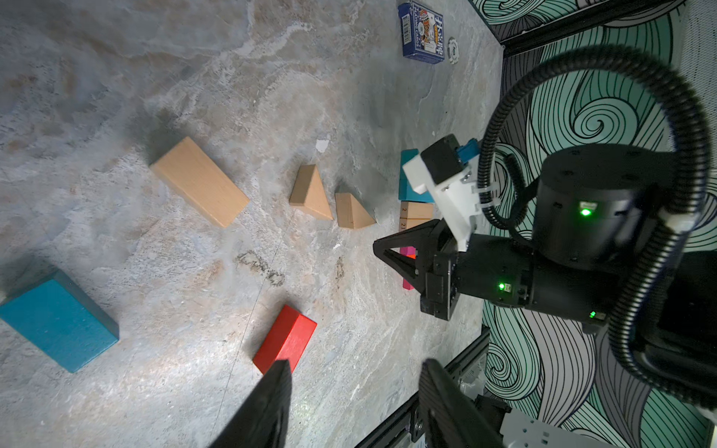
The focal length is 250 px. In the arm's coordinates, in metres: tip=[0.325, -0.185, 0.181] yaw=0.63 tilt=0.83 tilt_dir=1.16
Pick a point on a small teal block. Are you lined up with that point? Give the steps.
Small teal block: at (75, 333)
Spot straight below the gripper: (219, 277)
Offset right in the picture ≈ -0.084 m
Offset up in the picture ≈ -0.010 m
Picture right, in the arm's axes = (cos(yaw), sin(yaw)) = (cos(0.63), sin(0.63)) = (0.808, 0.589)
Picture up, in the arm's axes = (-sin(yaw), cos(yaw)) = (-0.589, 0.808)
Move = offset right × picture right + offset up × picture up = -0.084 × (0.808, 0.589) + (-0.010) × (-0.589, 0.808) = (-0.062, -0.058) m
Target = tip + move = (0.325, -0.185) + (-0.062, -0.058) = (0.263, -0.243) m
Distance to move = √((-0.062)² + (-0.058)²) = 0.085 m
Lined up (within 0.02 m)? 0.085 ≥ 0.02, so no
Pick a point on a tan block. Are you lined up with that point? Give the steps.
Tan block: at (354, 218)
Spot straight below the gripper: (219, 277)
Offset right in the picture ≈ 0.141 m
Offset up in the picture ≈ 0.044 m
Picture right, in the arm's axes = (cos(yaw), sin(yaw)) = (cos(0.63), sin(0.63)) = (0.808, 0.589)
Picture up, in the arm's axes = (-sin(yaw), cos(yaw)) = (-0.589, 0.808)
Move = offset right × picture right + offset up × picture up = 0.141 × (0.808, 0.589) + 0.044 × (-0.589, 0.808) = (0.088, 0.119) m
Target = tip + move = (0.325, -0.185) + (0.088, 0.119) = (0.413, -0.066) m
Distance to move = √(0.088² + 0.119²) = 0.148 m
Lined up (within 0.02 m)? 0.148 ≥ 0.02, so no
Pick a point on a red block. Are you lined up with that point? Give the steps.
Red block: at (292, 329)
Spot straight below the gripper: (219, 277)
Offset right in the picture ≈ 0.056 m
Offset up in the picture ≈ -0.053 m
Picture right, in the arm's axes = (cos(yaw), sin(yaw)) = (cos(0.63), sin(0.63)) = (0.808, 0.589)
Picture up, in the arm's axes = (-sin(yaw), cos(yaw)) = (-0.589, 0.808)
Move = offset right × picture right + offset up × picture up = 0.056 × (0.808, 0.589) + (-0.053) × (-0.589, 0.808) = (0.076, -0.010) m
Target = tip + move = (0.325, -0.185) + (0.076, -0.010) = (0.401, -0.195) m
Distance to move = √(0.076² + (-0.010)²) = 0.077 m
Lined up (within 0.02 m)? 0.077 ≥ 0.02, so no
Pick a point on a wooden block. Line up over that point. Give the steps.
Wooden block: at (185, 167)
Spot straight below the gripper: (219, 277)
Offset right in the picture ≈ -0.026 m
Offset up in the picture ≈ 0.083 m
Picture right, in the arm's axes = (cos(yaw), sin(yaw)) = (cos(0.63), sin(0.63)) = (0.808, 0.589)
Picture up, in the arm's axes = (-sin(yaw), cos(yaw)) = (-0.589, 0.808)
Move = offset right × picture right + offset up × picture up = -0.026 × (0.808, 0.589) + 0.083 × (-0.589, 0.808) = (-0.070, 0.052) m
Target = tip + move = (0.325, -0.185) + (-0.070, 0.052) = (0.255, -0.133) m
Distance to move = √((-0.070)² + 0.052²) = 0.087 m
Lined up before the move (within 0.02 m)? 0.087 ≥ 0.02, so no
